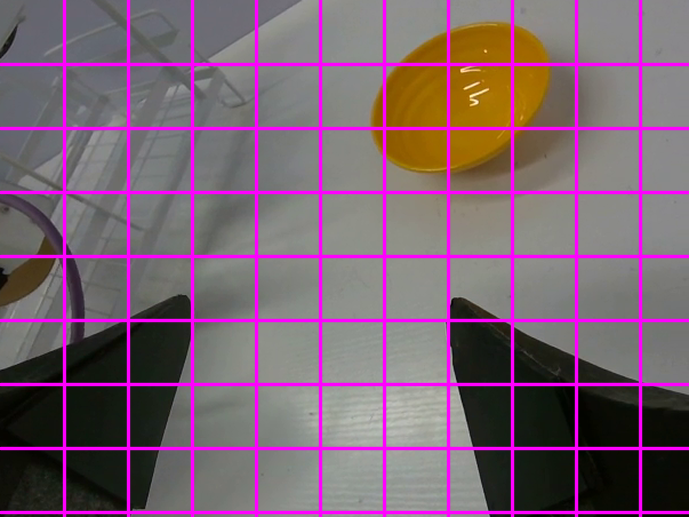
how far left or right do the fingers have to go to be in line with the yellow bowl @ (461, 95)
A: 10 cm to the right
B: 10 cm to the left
A
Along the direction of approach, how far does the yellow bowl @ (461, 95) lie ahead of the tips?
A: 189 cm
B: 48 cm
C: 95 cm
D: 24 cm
D
